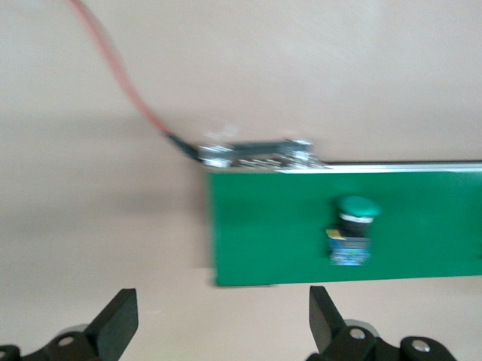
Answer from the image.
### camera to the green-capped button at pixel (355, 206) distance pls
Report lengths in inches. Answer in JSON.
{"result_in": 13.1}

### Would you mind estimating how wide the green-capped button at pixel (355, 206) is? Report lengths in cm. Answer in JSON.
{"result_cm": 2.3}

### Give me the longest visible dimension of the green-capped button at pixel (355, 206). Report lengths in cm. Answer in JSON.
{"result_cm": 4.9}

